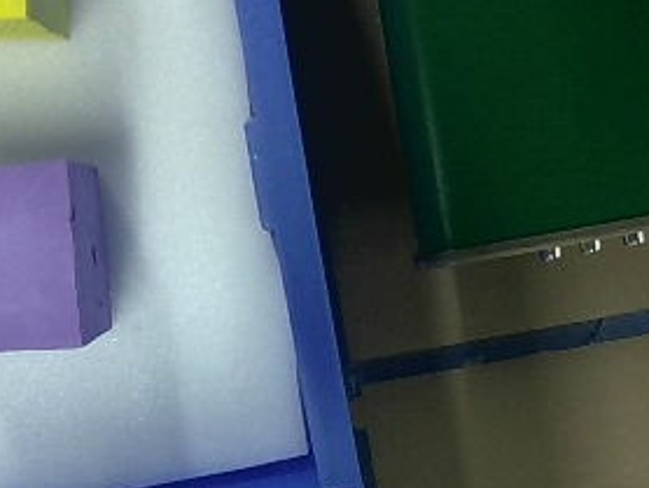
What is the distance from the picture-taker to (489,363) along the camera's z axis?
0.442 meters

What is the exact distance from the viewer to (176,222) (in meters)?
0.405

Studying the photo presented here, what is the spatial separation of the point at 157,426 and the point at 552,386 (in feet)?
0.531

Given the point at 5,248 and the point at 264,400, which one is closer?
the point at 5,248

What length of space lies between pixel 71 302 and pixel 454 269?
0.545 feet

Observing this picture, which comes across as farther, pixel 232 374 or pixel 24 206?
pixel 232 374

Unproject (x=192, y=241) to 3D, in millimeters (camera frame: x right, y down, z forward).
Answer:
(-49, -1, 405)

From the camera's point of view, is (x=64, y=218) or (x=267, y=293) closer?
(x=64, y=218)

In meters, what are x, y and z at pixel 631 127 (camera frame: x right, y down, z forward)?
(0.101, -0.038, 0.366)

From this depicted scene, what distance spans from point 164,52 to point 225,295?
0.299ft

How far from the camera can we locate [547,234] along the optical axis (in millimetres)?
367

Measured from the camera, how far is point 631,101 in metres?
0.366

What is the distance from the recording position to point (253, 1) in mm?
299

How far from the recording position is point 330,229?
0.439 m

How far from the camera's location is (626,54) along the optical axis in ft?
1.199

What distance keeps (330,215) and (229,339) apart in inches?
2.71

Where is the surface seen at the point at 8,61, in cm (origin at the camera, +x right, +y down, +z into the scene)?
(-11.6, -6.6, 40.2)

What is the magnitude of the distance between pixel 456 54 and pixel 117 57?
0.125 m

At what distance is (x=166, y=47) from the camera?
1.322 feet

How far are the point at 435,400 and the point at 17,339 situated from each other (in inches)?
7.06

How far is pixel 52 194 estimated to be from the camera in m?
0.340
